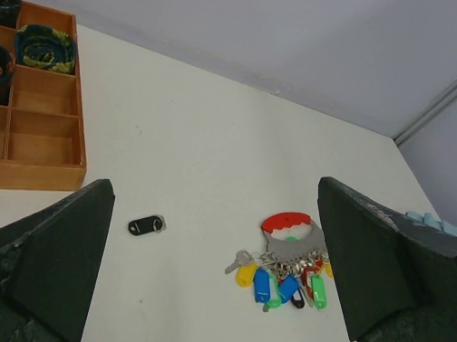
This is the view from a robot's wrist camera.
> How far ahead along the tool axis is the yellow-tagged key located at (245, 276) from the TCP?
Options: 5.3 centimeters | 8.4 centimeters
8.4 centimeters
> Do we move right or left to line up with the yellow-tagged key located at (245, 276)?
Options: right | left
right
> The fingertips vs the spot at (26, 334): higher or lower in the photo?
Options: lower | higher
higher
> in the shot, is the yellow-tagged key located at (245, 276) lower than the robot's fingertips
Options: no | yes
yes
